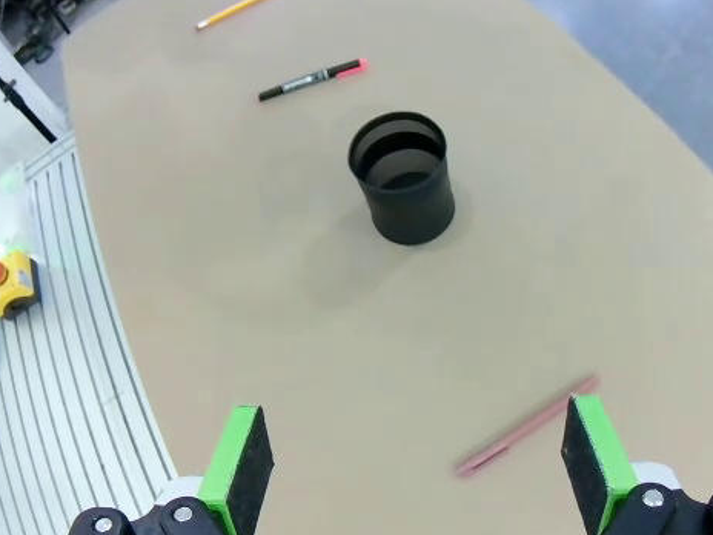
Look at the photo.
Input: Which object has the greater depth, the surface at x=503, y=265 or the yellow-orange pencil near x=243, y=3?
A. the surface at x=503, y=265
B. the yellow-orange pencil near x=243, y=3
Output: B
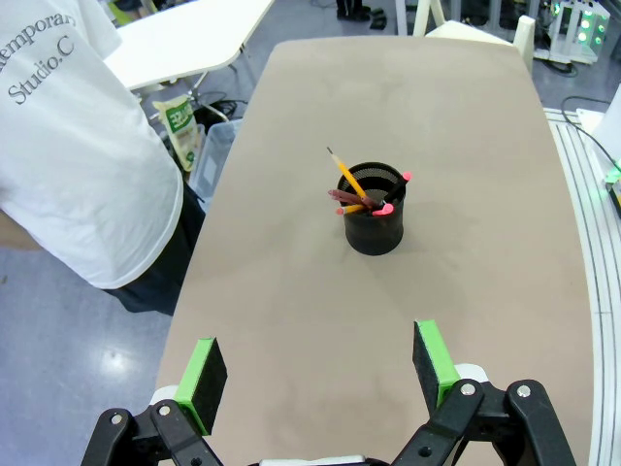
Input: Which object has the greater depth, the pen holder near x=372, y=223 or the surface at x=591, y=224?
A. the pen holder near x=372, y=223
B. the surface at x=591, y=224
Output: B
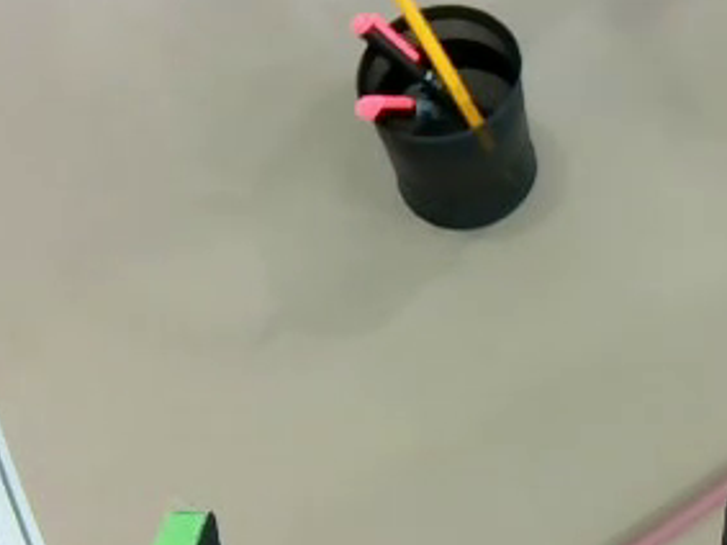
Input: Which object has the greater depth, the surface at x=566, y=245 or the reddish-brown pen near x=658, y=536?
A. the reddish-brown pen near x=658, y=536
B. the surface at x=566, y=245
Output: B
